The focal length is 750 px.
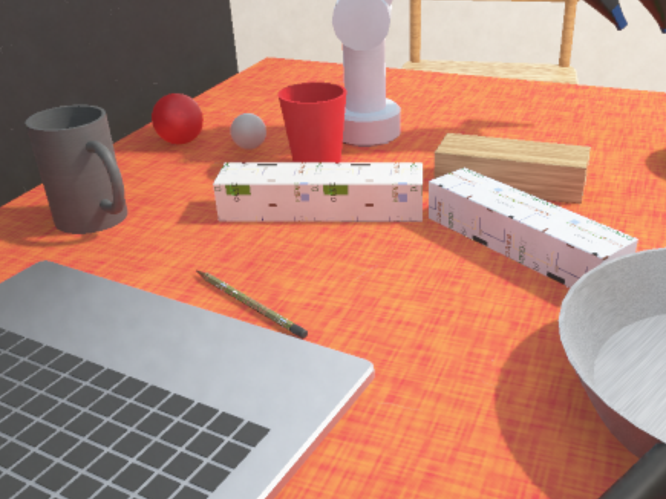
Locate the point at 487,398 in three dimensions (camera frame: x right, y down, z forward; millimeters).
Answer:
(99, 96, 470)

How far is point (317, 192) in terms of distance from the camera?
68.5 centimetres

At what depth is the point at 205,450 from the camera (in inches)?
16.84

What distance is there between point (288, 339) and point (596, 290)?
21.8 centimetres

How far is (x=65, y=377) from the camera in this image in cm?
49.6

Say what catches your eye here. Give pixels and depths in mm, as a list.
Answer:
- laptop [95, 447]: 436 mm
- mug [78, 169]: 672 mm
- block [518, 164]: 709 mm

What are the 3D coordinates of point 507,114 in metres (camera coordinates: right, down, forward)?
(0.219, -0.170, 0.933)

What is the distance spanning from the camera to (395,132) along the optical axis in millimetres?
862

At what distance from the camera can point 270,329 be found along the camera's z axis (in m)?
0.531

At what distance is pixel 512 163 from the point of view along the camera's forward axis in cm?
71.1

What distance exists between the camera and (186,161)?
0.842 m

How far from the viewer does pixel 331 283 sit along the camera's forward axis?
603 mm

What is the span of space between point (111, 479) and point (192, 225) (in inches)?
12.85

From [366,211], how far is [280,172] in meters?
0.089
